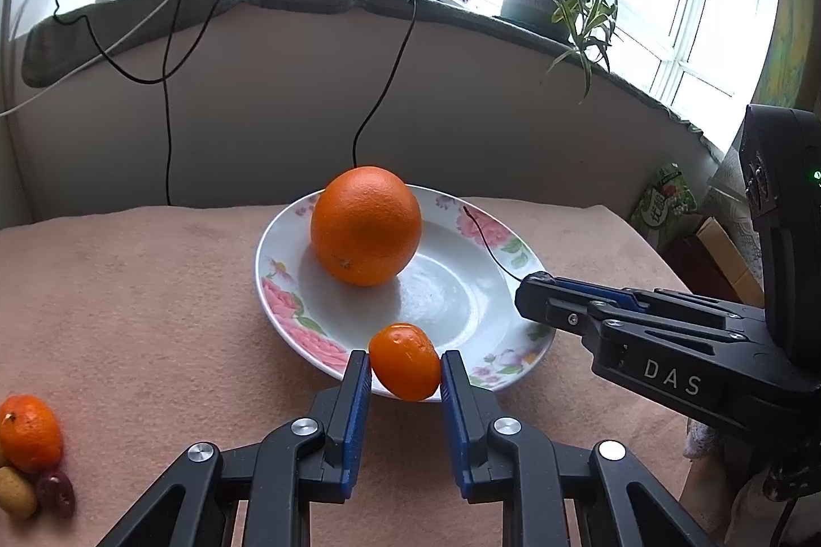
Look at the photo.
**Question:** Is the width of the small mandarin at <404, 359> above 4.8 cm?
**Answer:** No.

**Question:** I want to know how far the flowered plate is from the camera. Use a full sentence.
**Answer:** The flowered plate has a depth from the camera of 23.0 cm.

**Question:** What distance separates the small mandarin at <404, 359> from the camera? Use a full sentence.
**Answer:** Looking through the camera, the small mandarin at <404, 359> is about 11.0 cm away.

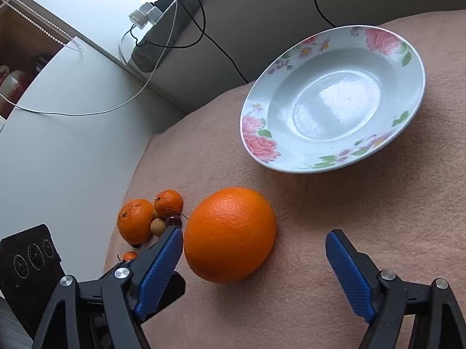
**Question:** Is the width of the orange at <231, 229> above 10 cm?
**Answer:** No.

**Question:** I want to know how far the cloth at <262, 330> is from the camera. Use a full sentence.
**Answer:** The cloth at <262, 330> has a depth from the camera of 12.6 cm.

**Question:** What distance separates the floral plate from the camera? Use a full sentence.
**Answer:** Looking through the camera, the floral plate is about 17.7 cm away.

